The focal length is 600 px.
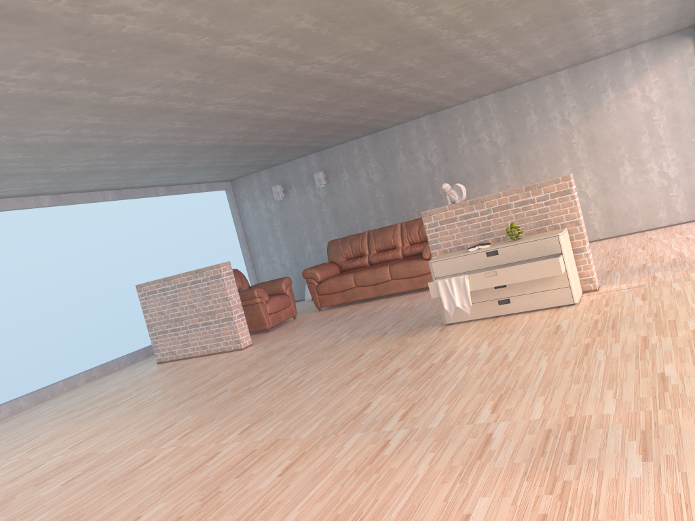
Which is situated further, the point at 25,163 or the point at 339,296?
the point at 339,296

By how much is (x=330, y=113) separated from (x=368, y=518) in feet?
18.6

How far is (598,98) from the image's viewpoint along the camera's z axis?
8.34 meters

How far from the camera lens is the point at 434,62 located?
6.00 meters

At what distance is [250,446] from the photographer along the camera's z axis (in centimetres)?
351

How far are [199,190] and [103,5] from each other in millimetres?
7563

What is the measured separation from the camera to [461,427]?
9.77 ft

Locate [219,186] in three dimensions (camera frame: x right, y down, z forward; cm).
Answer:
(-233, -135, 1095)

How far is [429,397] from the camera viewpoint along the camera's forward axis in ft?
11.7

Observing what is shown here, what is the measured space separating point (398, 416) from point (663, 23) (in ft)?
20.3

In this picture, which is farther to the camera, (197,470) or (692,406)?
(197,470)

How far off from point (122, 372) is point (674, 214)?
7.67 metres

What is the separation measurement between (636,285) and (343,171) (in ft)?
19.5

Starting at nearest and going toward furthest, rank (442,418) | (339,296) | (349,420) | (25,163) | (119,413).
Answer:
(442,418)
(349,420)
(119,413)
(25,163)
(339,296)

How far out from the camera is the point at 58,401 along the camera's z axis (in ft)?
22.6

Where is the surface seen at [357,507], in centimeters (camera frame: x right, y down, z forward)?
(4, 99, 242)

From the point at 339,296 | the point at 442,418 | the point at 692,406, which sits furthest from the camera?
the point at 339,296

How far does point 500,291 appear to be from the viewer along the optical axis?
5211 mm

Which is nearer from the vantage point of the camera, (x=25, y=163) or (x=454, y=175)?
(x=25, y=163)

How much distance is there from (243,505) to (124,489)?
100 centimetres

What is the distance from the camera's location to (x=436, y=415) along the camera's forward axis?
3.23 metres

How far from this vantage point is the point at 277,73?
498cm

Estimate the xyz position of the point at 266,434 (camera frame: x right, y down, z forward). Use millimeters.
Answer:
(-494, 1061, 3668)
